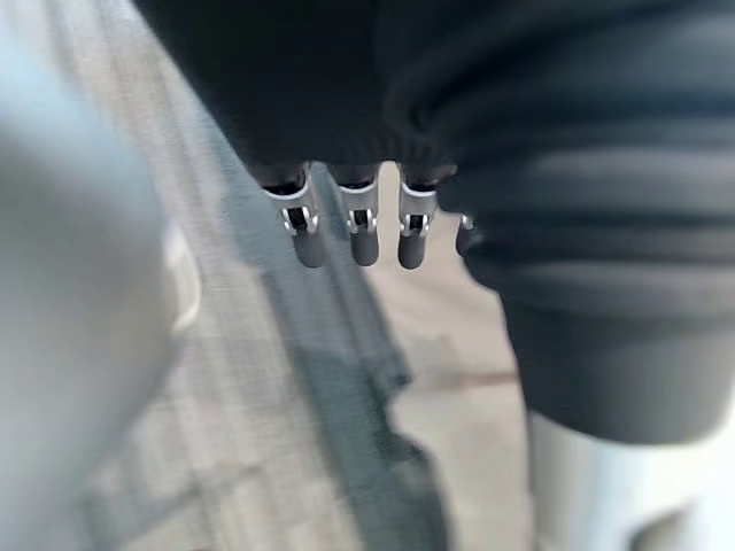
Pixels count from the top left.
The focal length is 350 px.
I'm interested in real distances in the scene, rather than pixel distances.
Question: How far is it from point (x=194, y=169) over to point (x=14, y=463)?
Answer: 0.605 metres

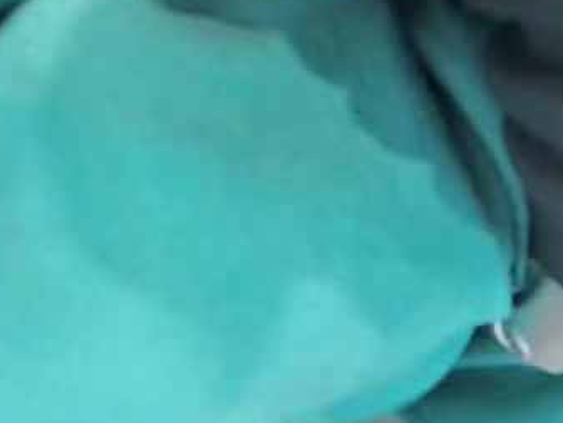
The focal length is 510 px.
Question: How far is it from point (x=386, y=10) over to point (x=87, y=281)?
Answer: 0.069 metres

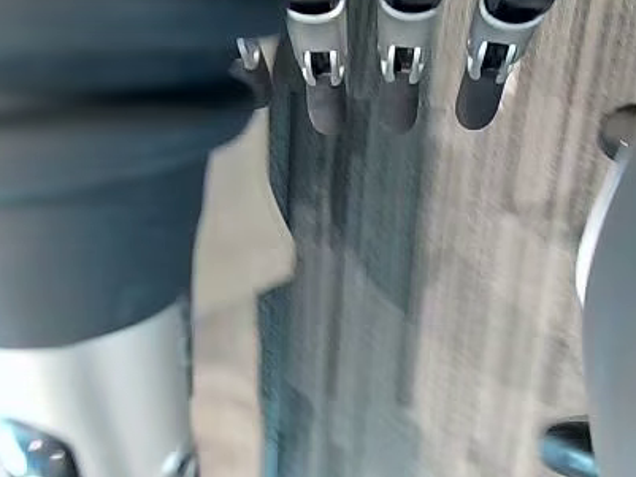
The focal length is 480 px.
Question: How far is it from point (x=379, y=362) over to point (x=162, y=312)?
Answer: 0.755 metres

